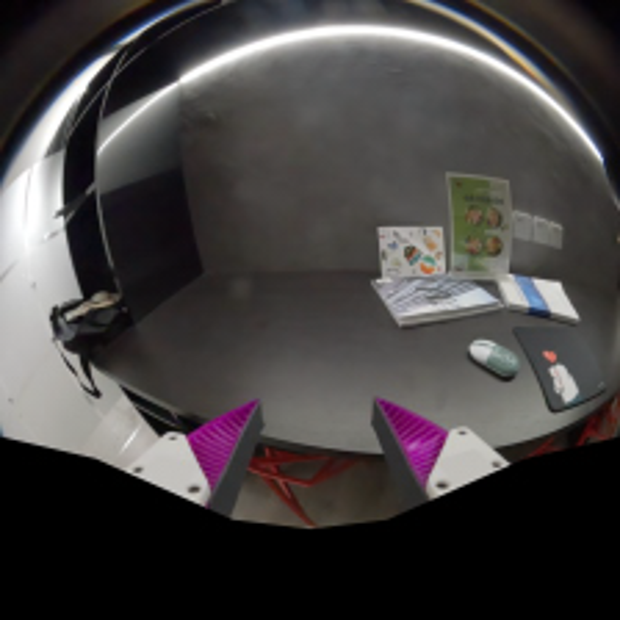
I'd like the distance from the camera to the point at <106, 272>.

Around 0.584 m.

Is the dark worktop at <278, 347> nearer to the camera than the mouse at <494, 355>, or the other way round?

The mouse.

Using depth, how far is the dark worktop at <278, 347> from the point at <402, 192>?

Around 0.559 m.

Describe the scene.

A gripper with two purple-ribbed fingers faces a dark desk against a grey wall. On the right are printed cards, a book or magazine, a white stack with a blue band, a green and white mouse and a dark mouse pad. A black bag sits off to the left, and red metal legs show below the desk.

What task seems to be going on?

Possibly tidying or arranging desk items

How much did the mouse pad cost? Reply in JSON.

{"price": null, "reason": "can't tell from the photo"}

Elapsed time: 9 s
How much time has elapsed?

9 seconds

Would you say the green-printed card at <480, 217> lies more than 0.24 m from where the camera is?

Yes.

